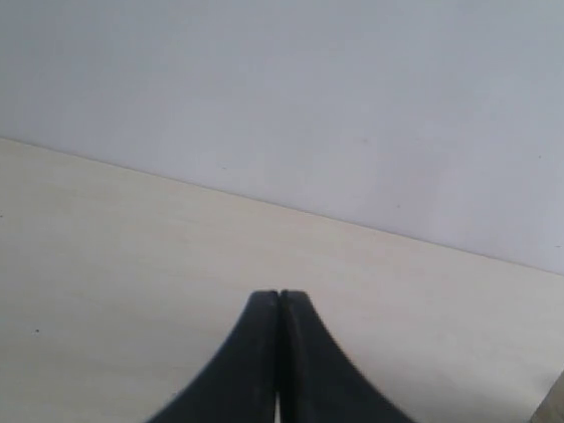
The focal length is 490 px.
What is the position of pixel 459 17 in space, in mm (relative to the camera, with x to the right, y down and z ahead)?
(208, -227, 577)

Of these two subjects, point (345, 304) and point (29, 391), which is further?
point (345, 304)

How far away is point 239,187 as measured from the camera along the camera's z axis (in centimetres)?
70.6

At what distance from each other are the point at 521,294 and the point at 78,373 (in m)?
0.556

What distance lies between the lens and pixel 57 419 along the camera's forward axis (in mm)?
341

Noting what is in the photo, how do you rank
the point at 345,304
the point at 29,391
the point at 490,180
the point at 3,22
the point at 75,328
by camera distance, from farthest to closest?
the point at 490,180 → the point at 3,22 → the point at 345,304 → the point at 75,328 → the point at 29,391

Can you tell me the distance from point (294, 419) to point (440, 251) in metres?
0.687

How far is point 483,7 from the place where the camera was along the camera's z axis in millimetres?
571

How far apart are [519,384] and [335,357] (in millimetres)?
496

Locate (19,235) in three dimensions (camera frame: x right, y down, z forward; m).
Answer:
(-0.265, 0.024, 0.504)

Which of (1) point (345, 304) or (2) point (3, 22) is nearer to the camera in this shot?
(1) point (345, 304)

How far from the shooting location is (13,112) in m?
0.661

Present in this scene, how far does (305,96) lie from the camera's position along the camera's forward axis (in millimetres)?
633

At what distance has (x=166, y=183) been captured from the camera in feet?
2.254

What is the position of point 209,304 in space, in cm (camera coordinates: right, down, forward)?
(-7.0, 9.1, 48.5)

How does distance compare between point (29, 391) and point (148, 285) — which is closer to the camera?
point (29, 391)

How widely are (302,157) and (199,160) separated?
0.469ft

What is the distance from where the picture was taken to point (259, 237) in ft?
2.050

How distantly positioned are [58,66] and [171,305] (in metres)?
0.362

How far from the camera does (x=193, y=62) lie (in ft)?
2.022

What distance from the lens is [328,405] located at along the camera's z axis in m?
0.072

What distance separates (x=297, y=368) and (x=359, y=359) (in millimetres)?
412

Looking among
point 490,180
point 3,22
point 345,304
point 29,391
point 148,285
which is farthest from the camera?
point 490,180
